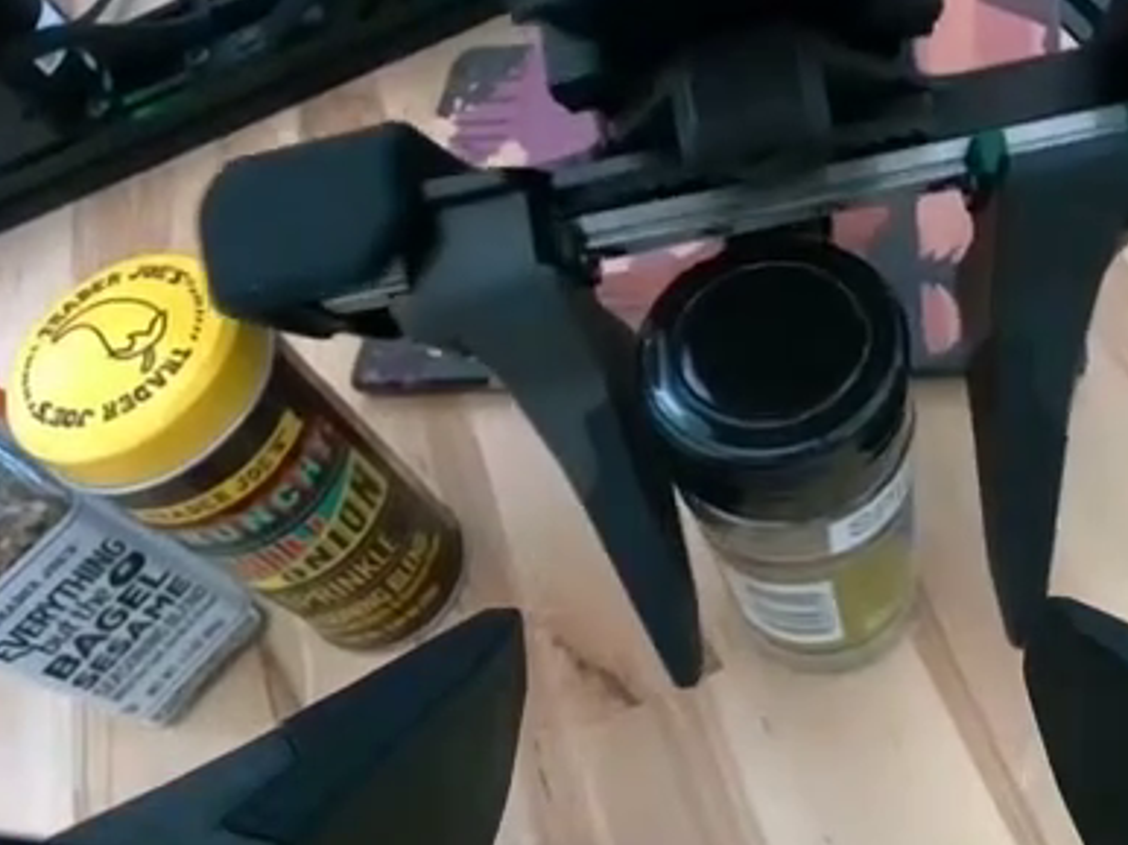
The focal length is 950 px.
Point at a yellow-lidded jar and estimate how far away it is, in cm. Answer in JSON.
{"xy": [176, 413], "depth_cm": 17.1}
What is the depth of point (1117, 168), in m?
0.136
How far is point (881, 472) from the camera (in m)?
0.155
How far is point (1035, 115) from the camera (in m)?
0.151
